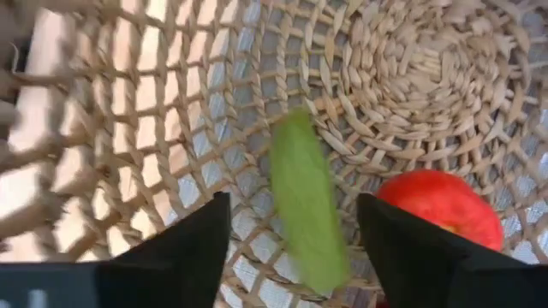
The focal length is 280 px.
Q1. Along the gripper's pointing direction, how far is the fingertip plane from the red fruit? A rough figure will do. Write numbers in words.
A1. five centimetres

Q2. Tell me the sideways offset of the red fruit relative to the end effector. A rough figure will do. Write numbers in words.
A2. right: nine centimetres

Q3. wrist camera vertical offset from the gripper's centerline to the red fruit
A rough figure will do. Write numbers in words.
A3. down: three centimetres

